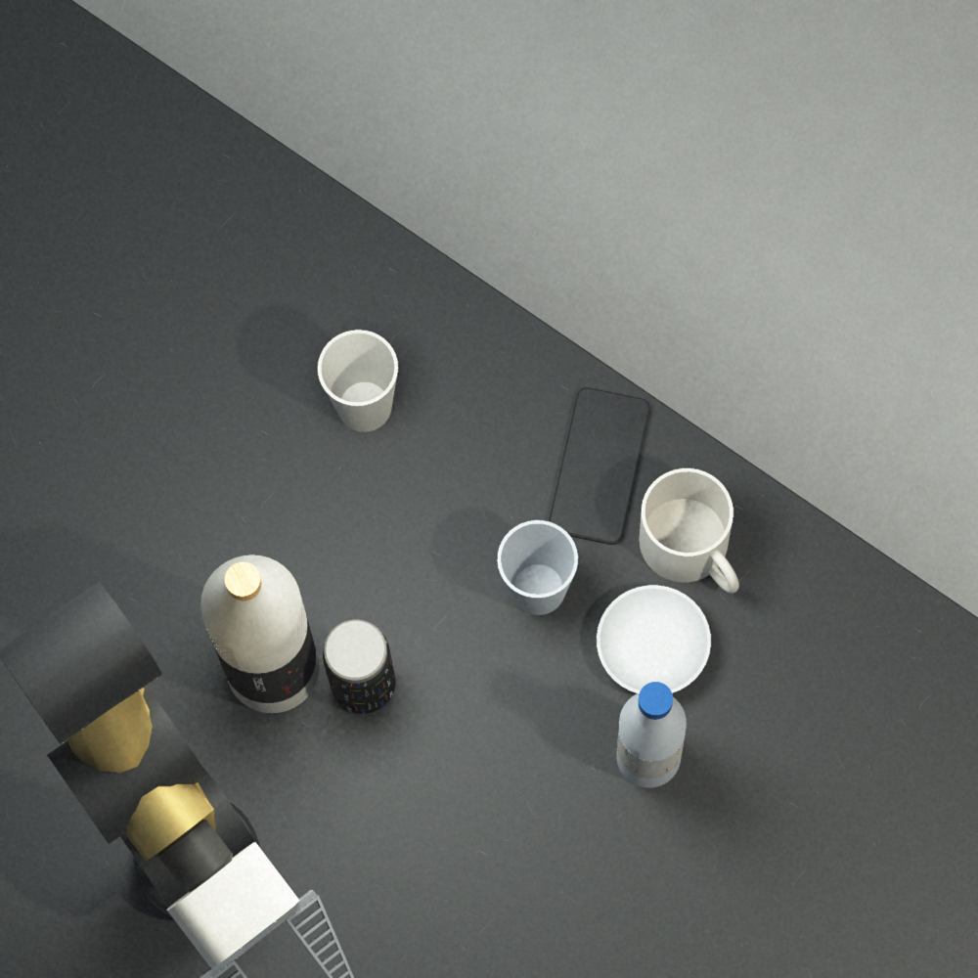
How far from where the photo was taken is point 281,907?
8.528 feet

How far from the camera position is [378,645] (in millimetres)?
2961

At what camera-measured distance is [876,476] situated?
12.615 feet

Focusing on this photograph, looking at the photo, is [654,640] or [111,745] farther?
[654,640]

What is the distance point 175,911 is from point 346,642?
17.09 inches

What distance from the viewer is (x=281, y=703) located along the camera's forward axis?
3.05m

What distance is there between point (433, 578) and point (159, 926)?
417 millimetres

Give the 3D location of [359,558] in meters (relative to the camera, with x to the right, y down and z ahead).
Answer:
(-0.124, 0.067, 3.121)

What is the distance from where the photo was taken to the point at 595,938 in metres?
3.01

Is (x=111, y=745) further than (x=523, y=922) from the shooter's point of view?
No

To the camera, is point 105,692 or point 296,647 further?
point 296,647

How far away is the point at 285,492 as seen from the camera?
3142mm

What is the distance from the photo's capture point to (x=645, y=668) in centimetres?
308.0

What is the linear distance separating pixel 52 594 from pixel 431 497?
0.37 m

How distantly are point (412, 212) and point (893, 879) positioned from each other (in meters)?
1.25

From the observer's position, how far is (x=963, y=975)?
117.81 inches

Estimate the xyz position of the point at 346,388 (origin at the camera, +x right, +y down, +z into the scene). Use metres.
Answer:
(-0.138, -0.097, 3.166)

